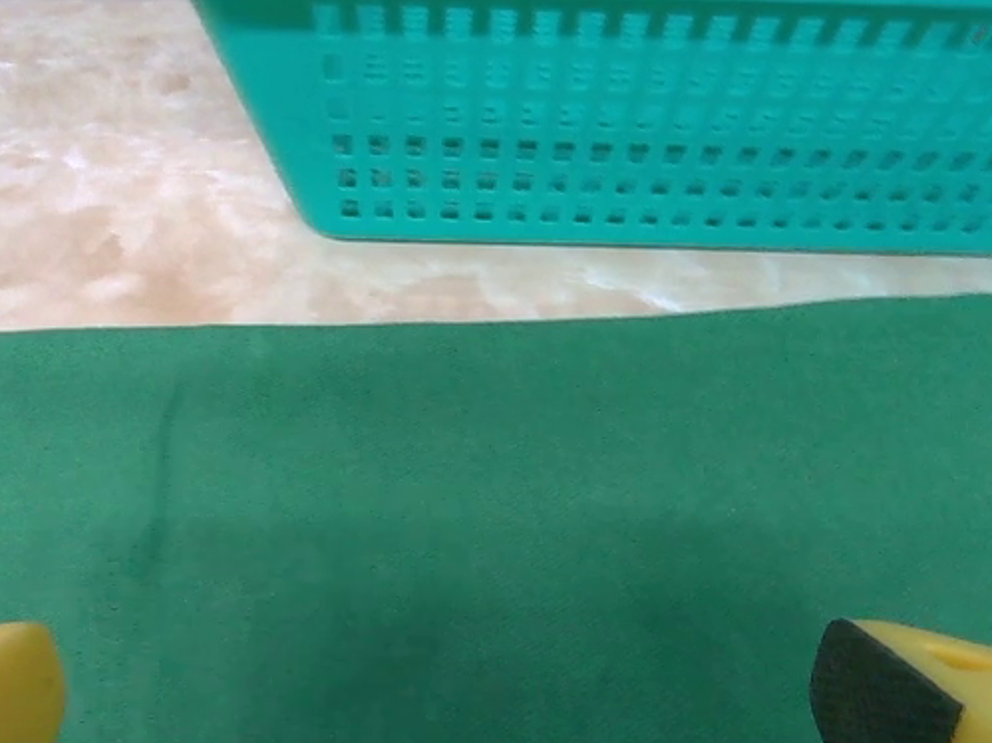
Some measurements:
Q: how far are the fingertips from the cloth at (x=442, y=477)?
Something like 10.8 cm.
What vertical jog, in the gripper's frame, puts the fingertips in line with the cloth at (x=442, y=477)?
It's 4.1 cm down in the gripper's frame.
